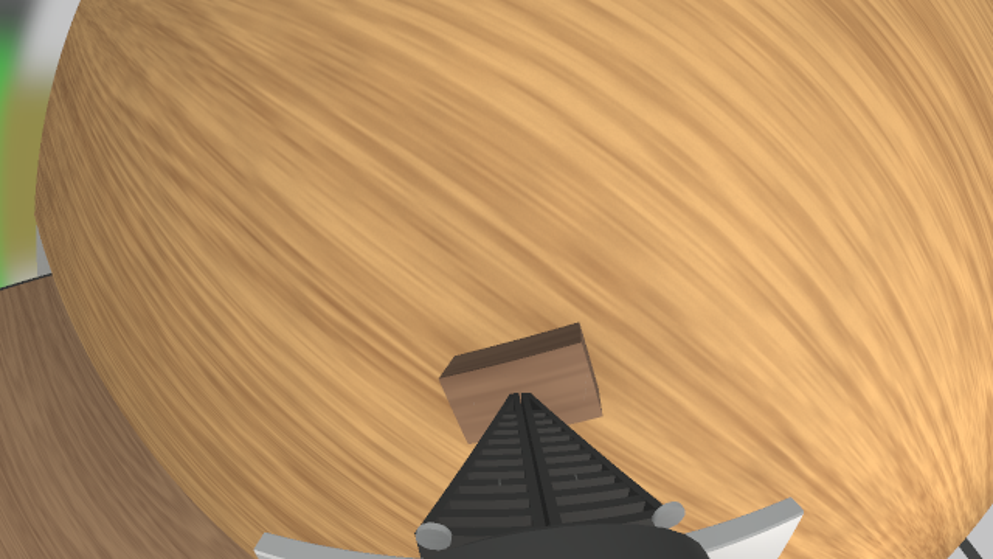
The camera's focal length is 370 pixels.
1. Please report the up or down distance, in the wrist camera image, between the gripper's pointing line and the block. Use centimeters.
Up: 1.3 cm.
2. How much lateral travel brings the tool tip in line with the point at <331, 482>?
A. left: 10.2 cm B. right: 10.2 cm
A
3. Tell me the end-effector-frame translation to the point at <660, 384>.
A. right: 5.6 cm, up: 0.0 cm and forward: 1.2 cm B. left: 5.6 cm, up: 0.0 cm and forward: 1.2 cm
A
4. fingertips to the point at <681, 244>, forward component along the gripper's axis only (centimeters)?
1.0 cm.
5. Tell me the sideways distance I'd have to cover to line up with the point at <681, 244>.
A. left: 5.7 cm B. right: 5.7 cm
B
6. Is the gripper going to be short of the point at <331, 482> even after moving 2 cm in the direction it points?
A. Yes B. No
A
